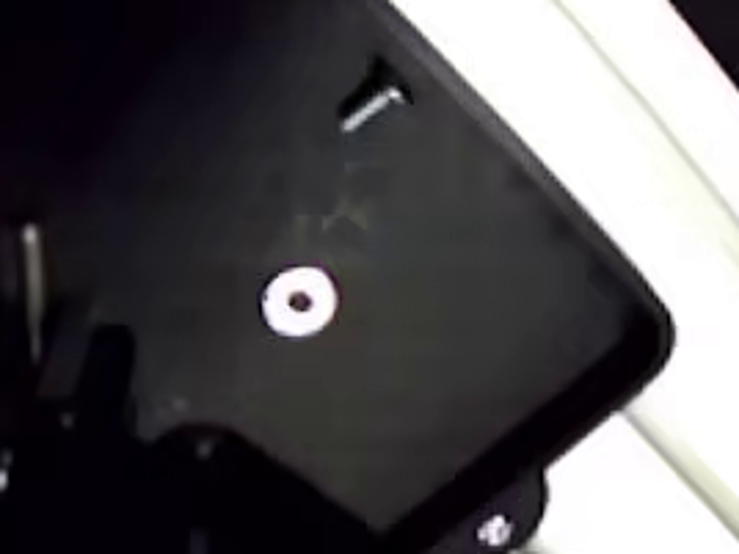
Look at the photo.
Measured in 3D, the distance from the point at (45, 133) to the point at (161, 199) is 3.2cm.
The photo places the point at (161, 199) at a depth of 24.7cm.
From where the picture was taken, the point at (555, 268) is about 26.2cm away.
The distance from the camera to the point at (456, 23) is 24.0cm.
The point at (585, 106) is at a depth of 25.0cm.
In this image, the depth of the point at (710, 274) is roughly 26.9cm.
The camera is separated from the point at (150, 139) by 24.1cm.
As the crow flies, the point at (710, 274) to the point at (456, 23) is 9.5cm.
